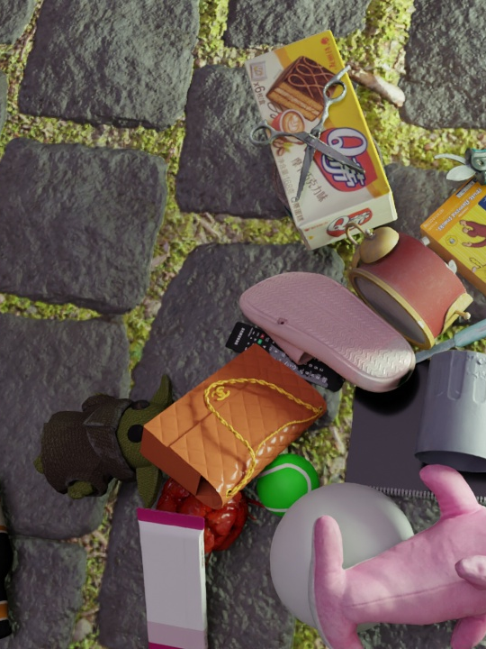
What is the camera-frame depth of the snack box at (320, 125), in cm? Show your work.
Edge pixels: (284, 46), (352, 235)
True span across the line of sight ~ 22.6 cm
Span in the image = sqrt((352 - 284)**2 + (235 - 46)**2) = 201 px
Focal length ~ 830 px
Distance = focal length * true span / span in the image = 830 * 22.6 / 201 = 93.3 cm
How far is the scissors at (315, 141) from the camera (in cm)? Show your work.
Edge pixels: (250, 136), (349, 66)
True span across the line of sight ~ 13.0 cm
Span in the image = sqrt((349 - 250)**2 + (136 - 66)**2) = 121 px
Distance = focal length * true span / span in the image = 830 * 13.0 / 121 = 89.2 cm
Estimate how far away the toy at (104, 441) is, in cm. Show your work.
Edge pixels: (37, 470), (160, 470)
True span across the line of sight ~ 13.3 cm
Span in the image = 160 - 37 = 123 px
Distance = focal length * true span / span in the image = 830 * 13.3 / 123 = 89.7 cm
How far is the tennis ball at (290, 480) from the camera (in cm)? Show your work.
Edge pixels: (258, 501), (310, 462)
True span across the line of sight ~ 6.7 cm
Span in the image = sqrt((310 - 258)**2 + (501 - 462)**2) = 65 px
Distance = focal length * true span / span in the image = 830 * 6.7 / 65 = 85.6 cm
